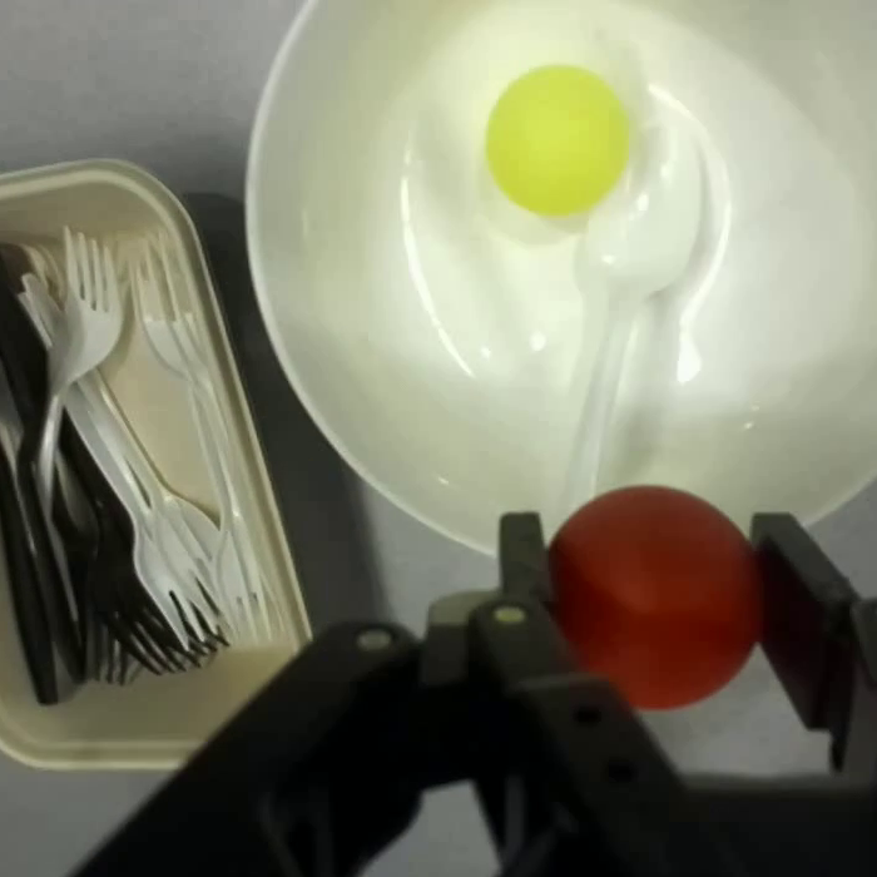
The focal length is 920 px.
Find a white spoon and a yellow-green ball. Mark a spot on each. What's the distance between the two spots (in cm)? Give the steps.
White spoon: pixel (600, 362), depth ~ 27.0 cm
Yellow-green ball: pixel (558, 138), depth ~ 25.0 cm
Gap in the image plane ~ 6.1 cm
Depth gap = 27.0 - 25.0 = 2.0 cm
Distance = sqrt(gap in the image plane**2 + depth gap**2) = sqrt(6.1**2 + 2.0**2) = 6.4 cm
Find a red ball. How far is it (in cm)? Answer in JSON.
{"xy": [655, 596], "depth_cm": 15.0}
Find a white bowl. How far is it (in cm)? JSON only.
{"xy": [831, 375], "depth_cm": 25.3}
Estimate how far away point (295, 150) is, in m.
0.235
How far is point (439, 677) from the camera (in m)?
0.120
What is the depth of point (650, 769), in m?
0.090
